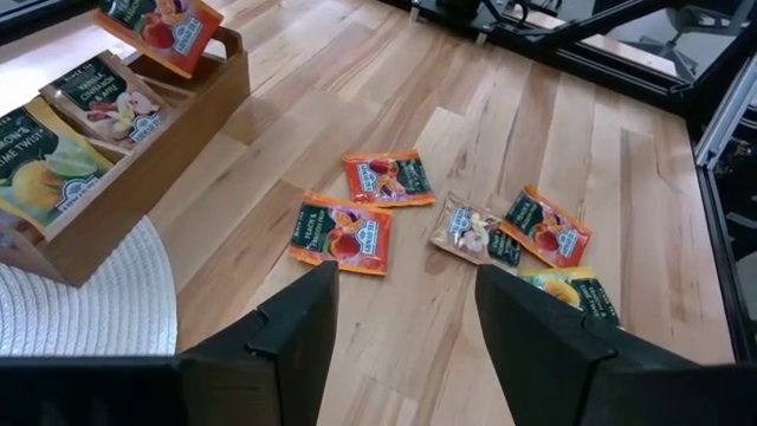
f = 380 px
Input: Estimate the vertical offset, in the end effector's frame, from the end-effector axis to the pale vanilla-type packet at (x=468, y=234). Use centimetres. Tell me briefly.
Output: The gripper should go 7.1 centimetres down.
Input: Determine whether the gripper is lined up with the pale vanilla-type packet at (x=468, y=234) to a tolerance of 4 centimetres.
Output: nope
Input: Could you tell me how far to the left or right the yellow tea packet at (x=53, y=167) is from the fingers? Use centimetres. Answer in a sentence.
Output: To line the gripper up with the yellow tea packet at (x=53, y=167), it needs to move 21.8 centimetres left.
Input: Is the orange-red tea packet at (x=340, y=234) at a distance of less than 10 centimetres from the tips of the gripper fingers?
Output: nope
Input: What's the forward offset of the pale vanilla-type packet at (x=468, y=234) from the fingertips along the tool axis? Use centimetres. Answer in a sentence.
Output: For the fingertips to be even with the pale vanilla-type packet at (x=468, y=234), the arm must advance 20.5 centimetres.
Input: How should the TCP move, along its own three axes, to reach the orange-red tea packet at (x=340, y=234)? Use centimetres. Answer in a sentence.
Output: The gripper should go 4.3 centimetres left, 6.2 centimetres down and 18.4 centimetres forward.
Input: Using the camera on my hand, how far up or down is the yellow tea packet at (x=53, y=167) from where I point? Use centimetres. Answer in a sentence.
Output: Looking through the wrist camera, the vertical separation between the gripper's forward line and the yellow tea packet at (x=53, y=167) is 0.3 centimetres up.
